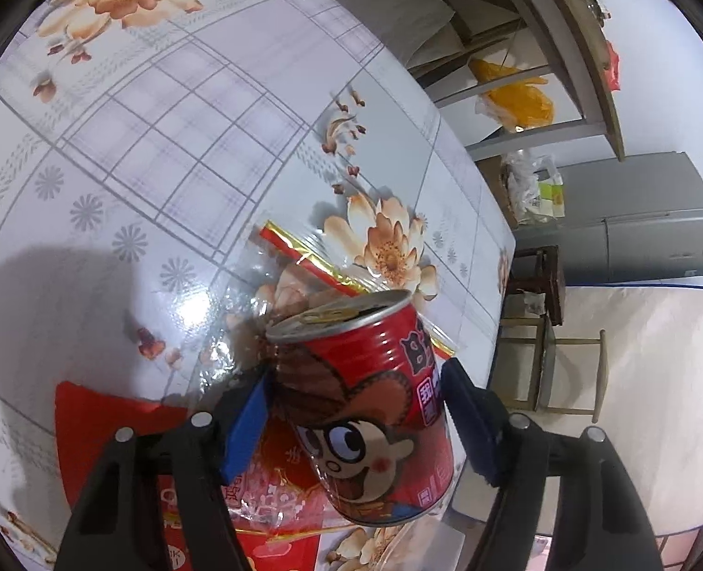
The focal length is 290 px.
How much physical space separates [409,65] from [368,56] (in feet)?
2.906

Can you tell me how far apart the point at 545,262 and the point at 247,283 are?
144.3 cm

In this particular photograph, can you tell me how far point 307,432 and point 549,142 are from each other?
629mm

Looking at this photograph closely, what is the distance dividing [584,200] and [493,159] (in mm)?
699

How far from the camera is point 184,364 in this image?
0.096 meters

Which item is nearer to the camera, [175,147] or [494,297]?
[175,147]

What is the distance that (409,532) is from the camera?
181 millimetres

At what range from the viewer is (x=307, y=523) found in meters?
0.105

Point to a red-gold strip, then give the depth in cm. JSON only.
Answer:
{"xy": [310, 259], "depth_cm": 14.2}

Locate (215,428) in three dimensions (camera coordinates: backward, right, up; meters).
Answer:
(-0.069, -0.039, -0.041)

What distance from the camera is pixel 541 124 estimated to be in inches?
42.45

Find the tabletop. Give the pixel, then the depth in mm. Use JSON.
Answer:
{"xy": [170, 166], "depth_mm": 96}

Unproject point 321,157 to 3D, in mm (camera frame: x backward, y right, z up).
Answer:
(-152, -17, 73)

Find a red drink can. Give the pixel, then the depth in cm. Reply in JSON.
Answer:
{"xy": [366, 399], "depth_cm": 8.1}

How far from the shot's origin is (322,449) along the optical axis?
8.8 cm

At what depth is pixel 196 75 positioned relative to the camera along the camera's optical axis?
100mm

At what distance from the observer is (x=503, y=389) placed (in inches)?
53.40

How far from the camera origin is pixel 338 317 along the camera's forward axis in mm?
94

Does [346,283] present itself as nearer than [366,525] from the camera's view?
No
